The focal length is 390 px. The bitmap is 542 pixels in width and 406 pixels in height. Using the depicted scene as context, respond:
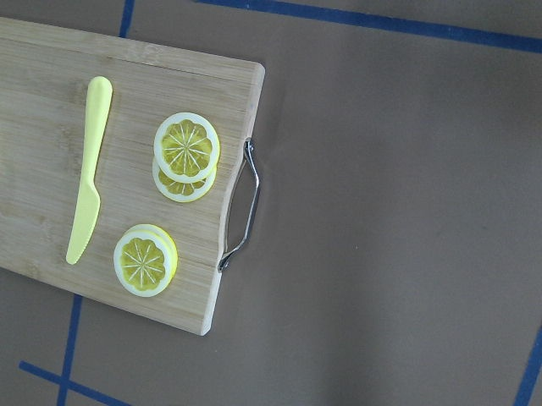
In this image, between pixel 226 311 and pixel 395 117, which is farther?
pixel 226 311

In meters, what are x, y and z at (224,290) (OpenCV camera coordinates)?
(-0.043, 0.081, 0.355)

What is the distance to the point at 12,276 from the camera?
40.8cm

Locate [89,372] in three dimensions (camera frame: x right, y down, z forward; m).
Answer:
(-0.185, 0.173, 0.395)

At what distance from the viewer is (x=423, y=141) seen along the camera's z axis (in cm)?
30.6

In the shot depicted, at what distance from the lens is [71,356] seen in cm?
39.9

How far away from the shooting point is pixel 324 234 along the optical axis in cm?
33.0

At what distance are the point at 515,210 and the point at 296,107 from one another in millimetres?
187

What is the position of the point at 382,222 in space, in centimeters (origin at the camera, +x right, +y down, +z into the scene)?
(9.0, 1.7, 31.8)

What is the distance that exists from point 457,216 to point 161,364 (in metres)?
0.298

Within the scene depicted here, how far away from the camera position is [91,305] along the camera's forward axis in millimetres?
388

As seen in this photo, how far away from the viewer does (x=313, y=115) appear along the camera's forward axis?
1.064 feet

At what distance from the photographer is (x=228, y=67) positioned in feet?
1.058

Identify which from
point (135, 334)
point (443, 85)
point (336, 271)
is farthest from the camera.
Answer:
point (135, 334)

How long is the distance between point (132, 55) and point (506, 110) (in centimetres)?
30.7

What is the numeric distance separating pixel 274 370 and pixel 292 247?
113 millimetres

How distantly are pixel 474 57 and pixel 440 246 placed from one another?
0.146 metres

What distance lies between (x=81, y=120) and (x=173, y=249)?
0.147m

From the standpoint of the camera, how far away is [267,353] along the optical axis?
0.350 m

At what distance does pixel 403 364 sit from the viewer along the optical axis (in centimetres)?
32.3

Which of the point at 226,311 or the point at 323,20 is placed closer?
the point at 323,20

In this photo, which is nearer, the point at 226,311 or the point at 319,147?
the point at 319,147

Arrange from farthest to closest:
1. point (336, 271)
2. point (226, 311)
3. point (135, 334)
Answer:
point (135, 334)
point (226, 311)
point (336, 271)
